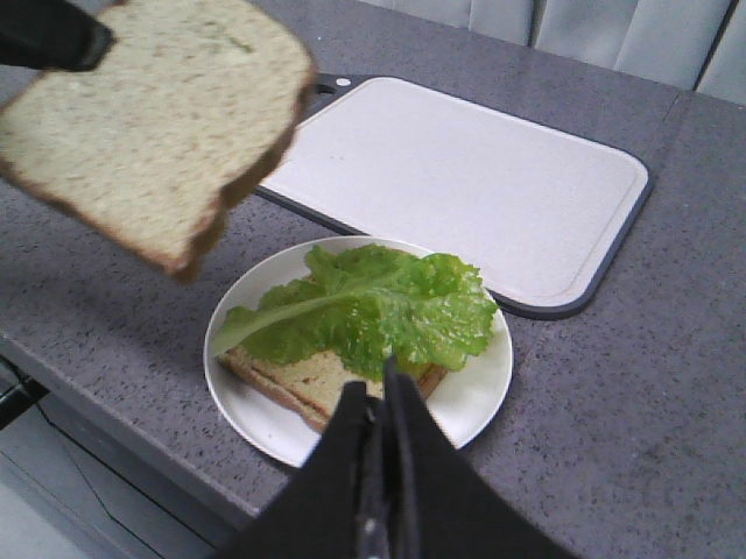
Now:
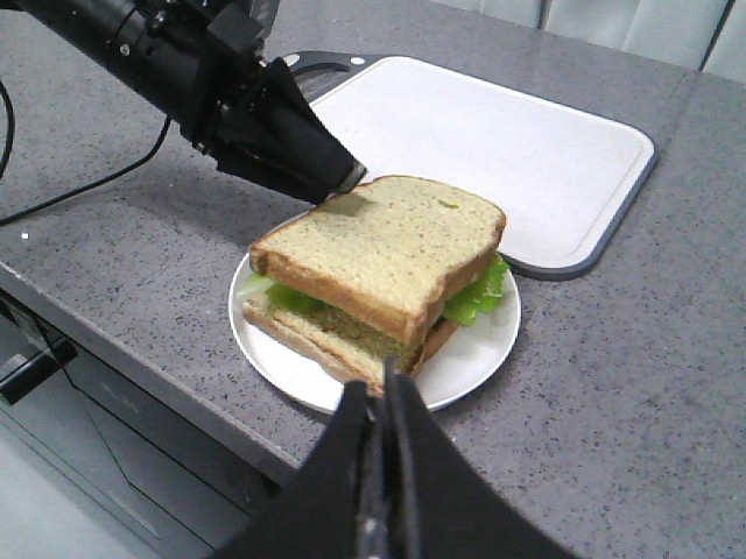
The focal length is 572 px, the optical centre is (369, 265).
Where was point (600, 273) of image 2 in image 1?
[595, 310]
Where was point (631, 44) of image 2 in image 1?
[623, 63]
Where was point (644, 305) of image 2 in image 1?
[641, 346]
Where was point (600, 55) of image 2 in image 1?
[592, 75]
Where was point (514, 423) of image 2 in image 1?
[507, 479]
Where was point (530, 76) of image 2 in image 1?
[521, 97]
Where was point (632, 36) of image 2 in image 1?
[624, 54]
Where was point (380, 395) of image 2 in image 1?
on the gripper
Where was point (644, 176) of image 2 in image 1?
[638, 205]
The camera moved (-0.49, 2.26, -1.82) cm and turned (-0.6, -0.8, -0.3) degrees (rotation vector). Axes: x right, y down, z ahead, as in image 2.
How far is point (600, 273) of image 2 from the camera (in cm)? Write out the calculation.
In image 1: (595, 310)
Lens distortion: small
Corrected for the turn = (595, 310) rotated by (0.6, 0.8, 0.3) degrees = (604, 305)
Parallax in y = 305 - 273 = 32 px
Pixels from centre = 305 - 265 = 40 px
Depth = (focal length × move down - pixels from centre × move ahead) / parallax = (572 × 2.26 - 40 × (-1.82)) / 32 = (1292.72 - (-72.8)) / 32 = 1365.52 / 32 = 42.7 cm
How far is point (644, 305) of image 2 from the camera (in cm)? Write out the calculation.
In image 1: (641, 346)
Lens distortion: small
Corrected for the turn = (641, 346) rotated by (0.6, 0.8, 0.3) degrees = (650, 342)
Parallax in y = 342 - 305 = 37 px
Pixels from centre = 342 - 265 = 77 px
Depth = (focal length × move down - pixels from centre × move ahead) / parallax = (572 × 2.26 - 77 × (-1.82)) / 37 = (1292.72 - (-140.14)) / 37 = 1432.86 / 37 = 38.7 cm
